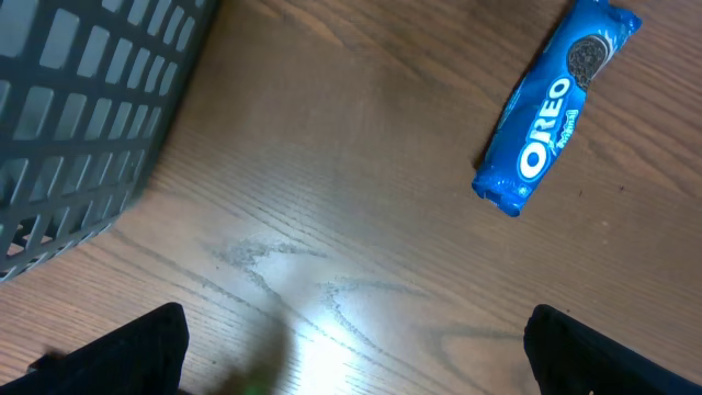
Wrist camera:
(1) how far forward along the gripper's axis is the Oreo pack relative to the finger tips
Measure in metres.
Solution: 0.223 m
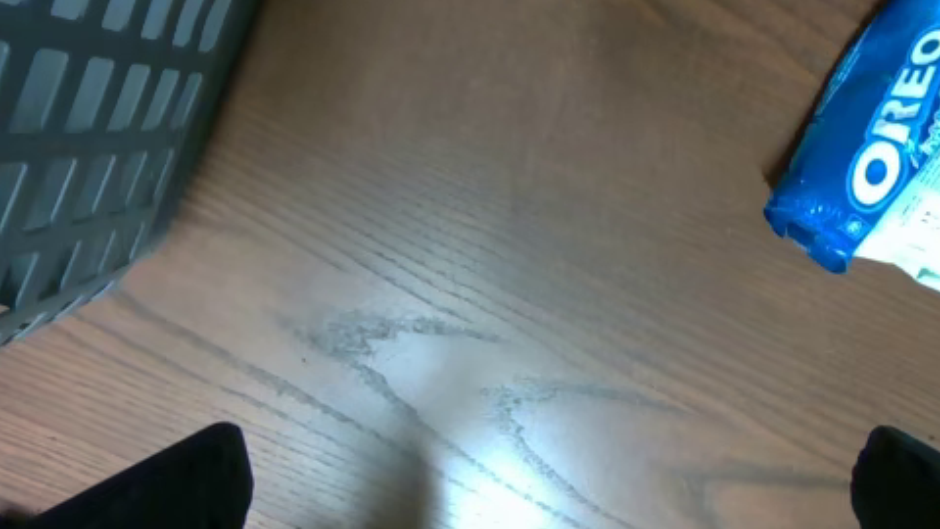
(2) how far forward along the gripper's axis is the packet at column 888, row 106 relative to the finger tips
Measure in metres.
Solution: 0.216 m
